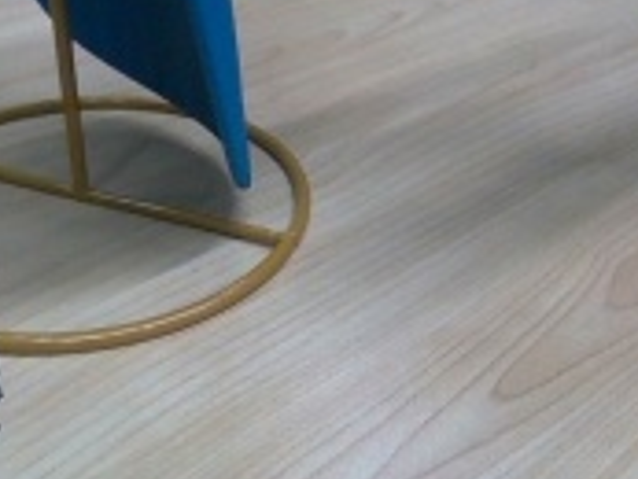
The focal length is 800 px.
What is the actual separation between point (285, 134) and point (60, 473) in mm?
182

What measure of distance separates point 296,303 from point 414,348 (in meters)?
0.04

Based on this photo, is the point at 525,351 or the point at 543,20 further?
the point at 543,20

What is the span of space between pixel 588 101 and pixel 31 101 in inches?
9.98

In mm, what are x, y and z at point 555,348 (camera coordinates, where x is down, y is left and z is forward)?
(31, -66, 230)

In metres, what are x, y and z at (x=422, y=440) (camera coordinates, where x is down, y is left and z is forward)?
(0.049, -0.025, 0.199)

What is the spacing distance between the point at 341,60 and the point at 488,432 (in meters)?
0.24

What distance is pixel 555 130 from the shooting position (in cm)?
34.8

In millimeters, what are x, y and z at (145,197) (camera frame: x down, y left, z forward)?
(-15, 62, 284)

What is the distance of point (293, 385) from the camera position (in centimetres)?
21.2

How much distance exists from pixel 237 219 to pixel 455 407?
104 millimetres

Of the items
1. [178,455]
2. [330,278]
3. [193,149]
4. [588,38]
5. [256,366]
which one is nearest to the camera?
[178,455]

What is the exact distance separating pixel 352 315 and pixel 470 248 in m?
0.06

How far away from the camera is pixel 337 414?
205 millimetres

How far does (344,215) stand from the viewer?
11.12 inches

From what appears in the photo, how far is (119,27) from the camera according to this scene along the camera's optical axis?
0.27 m

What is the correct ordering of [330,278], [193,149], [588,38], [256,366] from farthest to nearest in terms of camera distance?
1. [588,38]
2. [193,149]
3. [330,278]
4. [256,366]

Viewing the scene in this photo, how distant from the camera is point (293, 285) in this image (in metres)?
0.25

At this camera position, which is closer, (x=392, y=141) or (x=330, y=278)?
(x=330, y=278)

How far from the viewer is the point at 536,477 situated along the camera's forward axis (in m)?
0.19

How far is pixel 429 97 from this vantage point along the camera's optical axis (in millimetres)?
368

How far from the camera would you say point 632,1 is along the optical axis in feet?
1.66

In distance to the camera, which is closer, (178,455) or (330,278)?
(178,455)
